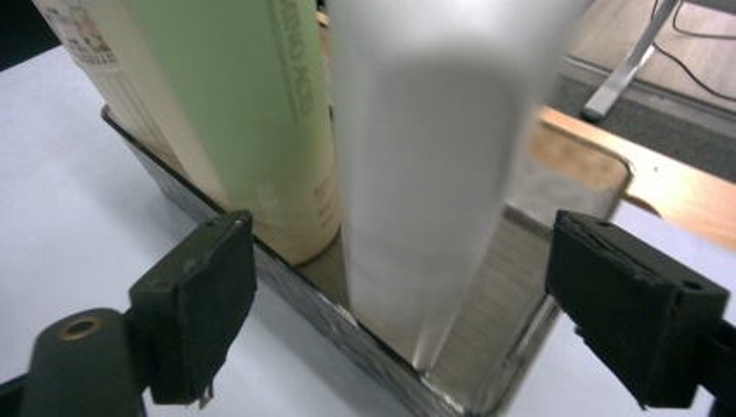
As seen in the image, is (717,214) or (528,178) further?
(717,214)

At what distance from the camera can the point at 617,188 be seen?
7.32 inches

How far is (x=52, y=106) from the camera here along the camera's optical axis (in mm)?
346

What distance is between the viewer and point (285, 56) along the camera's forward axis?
0.134 meters

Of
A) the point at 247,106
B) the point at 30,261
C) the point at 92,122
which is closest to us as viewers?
the point at 247,106

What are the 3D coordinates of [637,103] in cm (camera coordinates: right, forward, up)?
(91.5, 126.6, 35.4)

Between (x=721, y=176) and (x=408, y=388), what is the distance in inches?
54.30

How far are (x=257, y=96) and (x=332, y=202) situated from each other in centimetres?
9.4

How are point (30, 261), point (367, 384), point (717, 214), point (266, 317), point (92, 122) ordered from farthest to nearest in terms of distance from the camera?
1. point (92, 122)
2. point (717, 214)
3. point (30, 261)
4. point (266, 317)
5. point (367, 384)

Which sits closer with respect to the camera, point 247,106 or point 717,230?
point 247,106

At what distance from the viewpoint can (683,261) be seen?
0.781ft

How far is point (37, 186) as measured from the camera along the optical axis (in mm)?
290

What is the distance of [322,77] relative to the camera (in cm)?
16.2

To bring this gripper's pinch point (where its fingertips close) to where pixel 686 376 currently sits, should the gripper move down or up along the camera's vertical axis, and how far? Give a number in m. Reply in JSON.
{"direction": "down", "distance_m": 0.023}

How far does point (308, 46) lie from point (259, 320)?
0.515ft

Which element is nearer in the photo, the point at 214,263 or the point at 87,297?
the point at 214,263

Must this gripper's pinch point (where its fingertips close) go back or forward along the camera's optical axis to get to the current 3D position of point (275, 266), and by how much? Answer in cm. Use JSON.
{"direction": "forward", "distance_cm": 5.9}

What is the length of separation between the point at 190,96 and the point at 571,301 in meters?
0.133

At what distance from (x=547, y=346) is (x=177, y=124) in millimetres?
217

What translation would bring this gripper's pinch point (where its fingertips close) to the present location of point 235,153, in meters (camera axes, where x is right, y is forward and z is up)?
(-0.063, 0.041, 0.029)

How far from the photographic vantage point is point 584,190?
21.7 cm

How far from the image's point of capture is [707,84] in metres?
1.314

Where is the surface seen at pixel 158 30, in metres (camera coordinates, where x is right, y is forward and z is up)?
(-0.062, 0.112, 0.053)

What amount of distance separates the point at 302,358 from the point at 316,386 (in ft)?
0.055

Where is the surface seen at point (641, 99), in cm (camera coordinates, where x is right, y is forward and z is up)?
(93.5, 127.7, 36.8)

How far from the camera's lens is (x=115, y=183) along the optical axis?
0.289m

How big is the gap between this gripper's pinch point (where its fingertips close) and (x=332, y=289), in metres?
0.131
